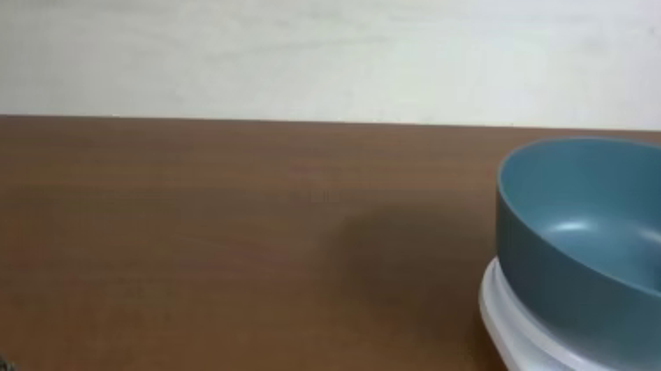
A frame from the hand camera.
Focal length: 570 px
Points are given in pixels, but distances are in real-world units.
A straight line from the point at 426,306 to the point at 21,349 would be 24.8 centimetres long.
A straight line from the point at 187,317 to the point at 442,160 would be 31.9 centimetres long.
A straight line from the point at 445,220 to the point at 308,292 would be 15.0 centimetres long.
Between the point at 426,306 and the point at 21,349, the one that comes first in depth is the point at 21,349.
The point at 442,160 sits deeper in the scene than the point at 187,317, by 22.8 centimetres.
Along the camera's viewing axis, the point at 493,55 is 63.3 centimetres out.
